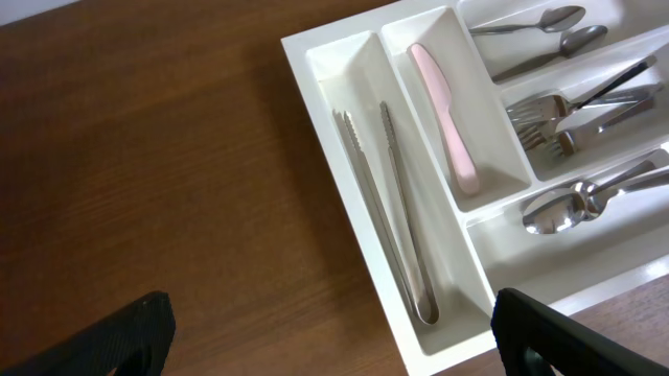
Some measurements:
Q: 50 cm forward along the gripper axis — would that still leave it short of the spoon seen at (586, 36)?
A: nope
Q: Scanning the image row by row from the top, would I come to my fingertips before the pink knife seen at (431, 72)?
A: Nope.
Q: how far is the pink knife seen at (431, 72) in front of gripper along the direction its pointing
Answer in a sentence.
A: The gripper's remaining advance to be level with the pink knife is 32.0 cm.
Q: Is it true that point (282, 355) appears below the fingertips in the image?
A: Yep.
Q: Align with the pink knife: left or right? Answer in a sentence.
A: From the hand's current position, the pink knife is to the right.
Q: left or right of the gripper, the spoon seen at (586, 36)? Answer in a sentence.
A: The spoon seen at (586, 36) lies to the gripper's right.
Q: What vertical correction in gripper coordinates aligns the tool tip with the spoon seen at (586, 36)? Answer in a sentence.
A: For the arm to point straight at the spoon seen at (586, 36), its up/down shift in the gripper's own frame is 6.0 cm up.
